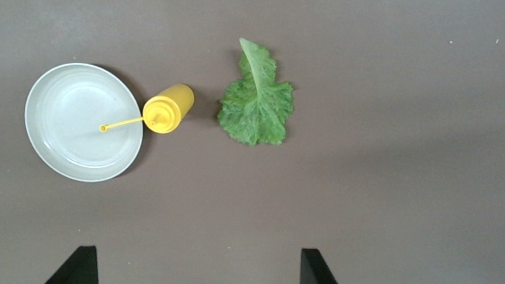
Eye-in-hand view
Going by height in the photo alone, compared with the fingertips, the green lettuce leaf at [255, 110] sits higher.
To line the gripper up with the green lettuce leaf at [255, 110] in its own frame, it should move 6.2cm right and 4.5cm up.
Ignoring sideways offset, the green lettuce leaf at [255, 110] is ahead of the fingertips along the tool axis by 38.5cm.
